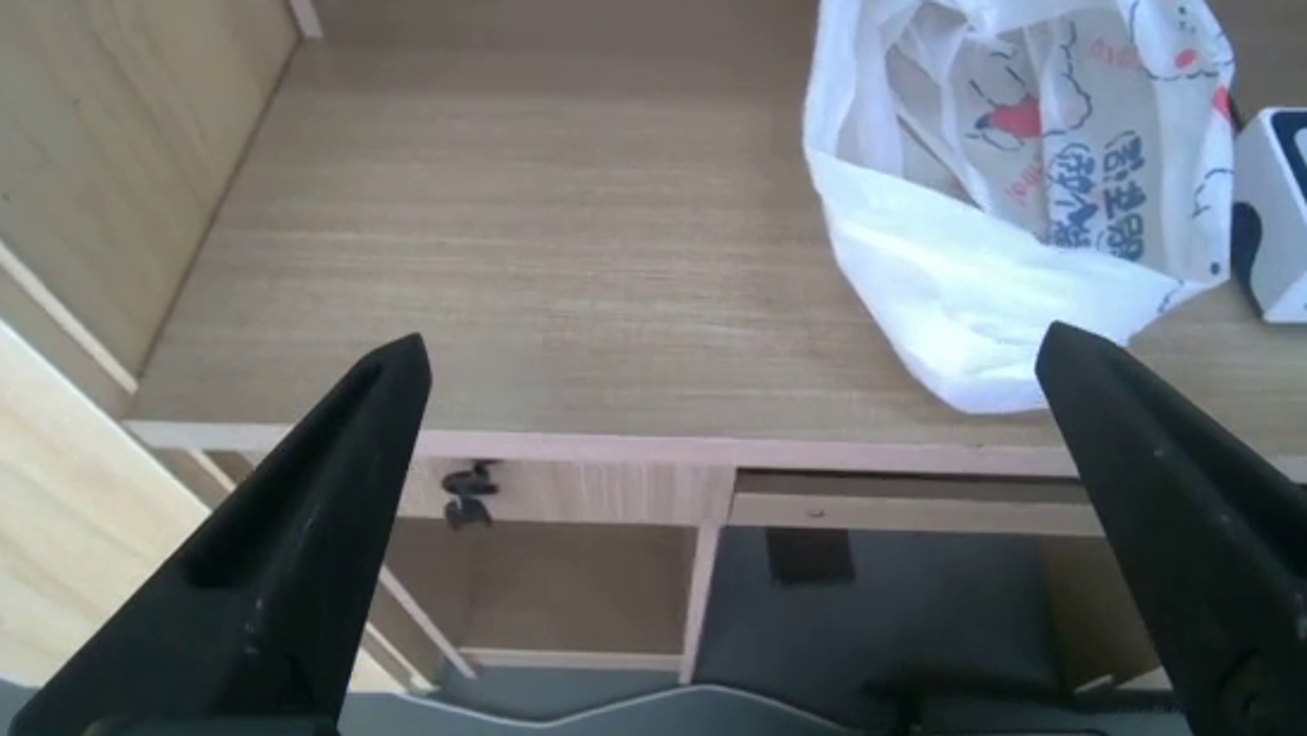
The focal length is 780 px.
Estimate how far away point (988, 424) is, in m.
0.402
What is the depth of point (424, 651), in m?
0.921
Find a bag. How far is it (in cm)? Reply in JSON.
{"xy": [1016, 161], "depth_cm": 50.6}
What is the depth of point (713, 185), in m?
0.493
